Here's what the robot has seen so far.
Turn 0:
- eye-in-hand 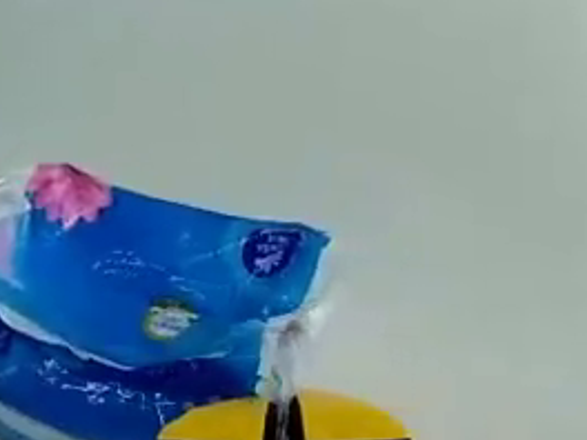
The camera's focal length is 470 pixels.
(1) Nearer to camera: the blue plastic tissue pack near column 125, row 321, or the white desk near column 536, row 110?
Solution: Depth-wise, of the blue plastic tissue pack near column 125, row 321 and the white desk near column 536, row 110, the nearer is the blue plastic tissue pack.
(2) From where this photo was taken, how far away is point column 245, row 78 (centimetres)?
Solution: Judging by eye, point column 245, row 78 is 21.6 centimeters from the camera.
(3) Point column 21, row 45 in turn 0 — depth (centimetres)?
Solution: Measured from the camera, point column 21, row 45 in turn 0 is 24.7 centimeters away.
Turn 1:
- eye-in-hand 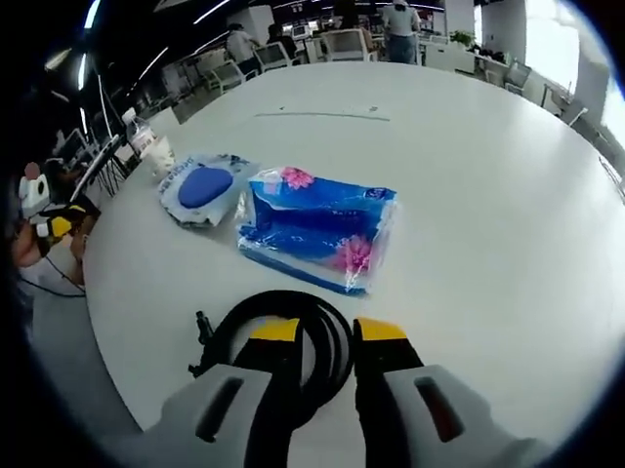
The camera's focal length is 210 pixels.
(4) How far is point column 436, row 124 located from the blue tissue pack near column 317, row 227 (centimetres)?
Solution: The distance of point column 436, row 124 from the blue tissue pack near column 317, row 227 is about 27.1 centimeters.
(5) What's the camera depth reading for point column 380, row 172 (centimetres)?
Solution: From where the picture was taken, point column 380, row 172 is about 21.8 centimeters away.
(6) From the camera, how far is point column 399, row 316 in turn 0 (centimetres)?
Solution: Point column 399, row 316 in turn 0 is at a depth of 15.4 centimeters.
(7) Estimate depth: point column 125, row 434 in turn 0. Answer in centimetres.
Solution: The estimated depth of point column 125, row 434 in turn 0 from the camera is 12.7 centimeters.
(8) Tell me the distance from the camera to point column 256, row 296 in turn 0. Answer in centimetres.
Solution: The distance between the lens and point column 256, row 296 in turn 0 is 13.4 centimeters.
